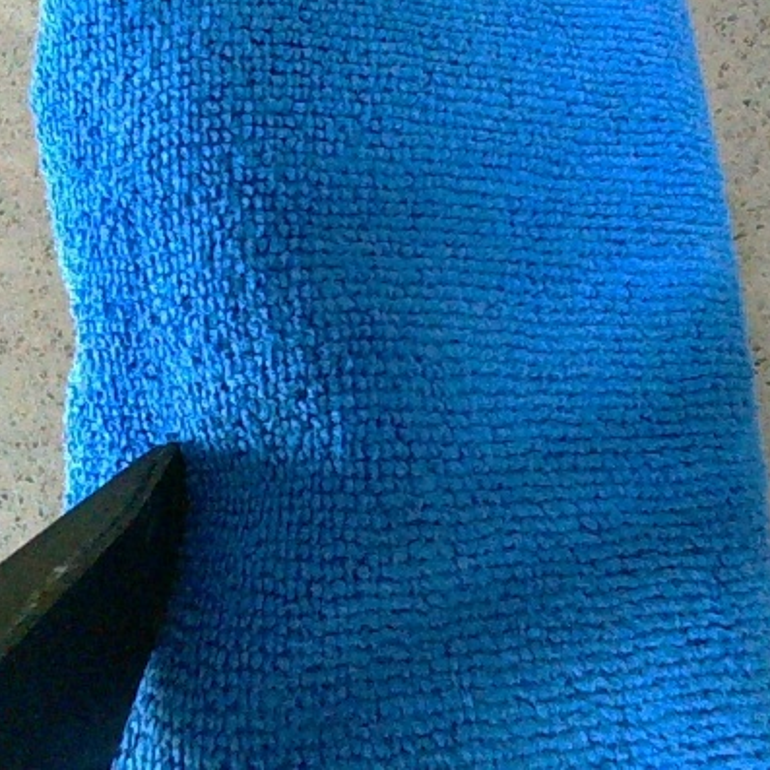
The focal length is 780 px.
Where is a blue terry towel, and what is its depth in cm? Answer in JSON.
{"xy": [383, 169], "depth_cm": 10.1}
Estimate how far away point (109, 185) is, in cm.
10.4
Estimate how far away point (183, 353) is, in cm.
9.8
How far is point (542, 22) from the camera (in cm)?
11.9
